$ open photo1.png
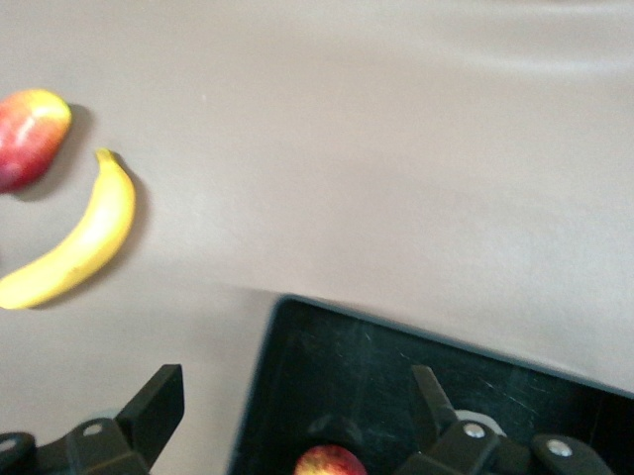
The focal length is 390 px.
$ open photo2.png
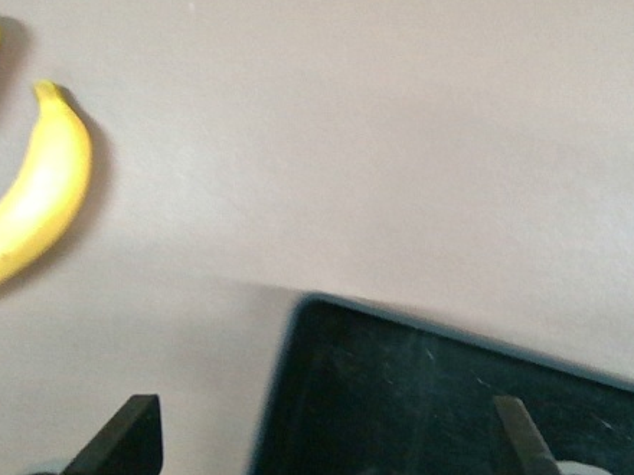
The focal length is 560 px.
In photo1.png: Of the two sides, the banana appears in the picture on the left.
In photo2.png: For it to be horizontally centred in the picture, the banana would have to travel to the right.
